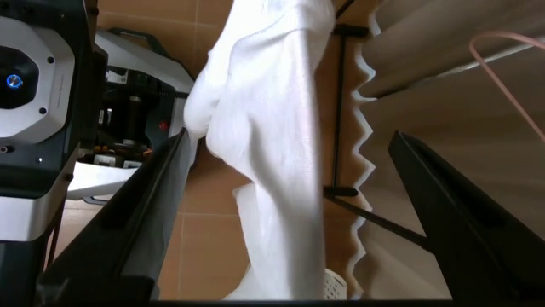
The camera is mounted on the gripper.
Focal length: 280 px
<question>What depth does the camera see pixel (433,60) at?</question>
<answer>32.6 inches.</answer>
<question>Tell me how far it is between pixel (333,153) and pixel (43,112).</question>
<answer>About 43.0 inches.</answer>
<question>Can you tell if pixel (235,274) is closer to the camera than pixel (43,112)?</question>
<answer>No</answer>
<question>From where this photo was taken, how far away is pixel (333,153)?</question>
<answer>I'd say 49.6 inches.</answer>
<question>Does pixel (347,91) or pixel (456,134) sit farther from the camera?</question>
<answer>I think pixel (347,91).</answer>
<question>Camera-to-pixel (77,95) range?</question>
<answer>Looks like 13.8 inches.</answer>
